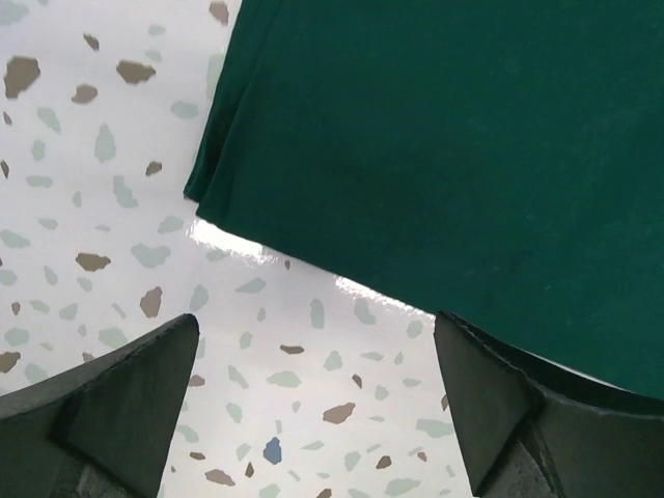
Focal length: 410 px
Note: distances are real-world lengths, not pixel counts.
Checking: how far is point (603, 185) from point (331, 102)?
Approximately 14.8 cm.
I want to know how far point (452, 374) is from the camera.
Approximately 12.8 cm.
Checking: how far is point (604, 208) from point (522, 354)?
Approximately 15.4 cm.
Could you estimate how far point (331, 102) is from the camera?
Approximately 20.1 cm.
Compare the depth of point (522, 354) and point (603, 185); which is closer to the camera?
Point (522, 354).
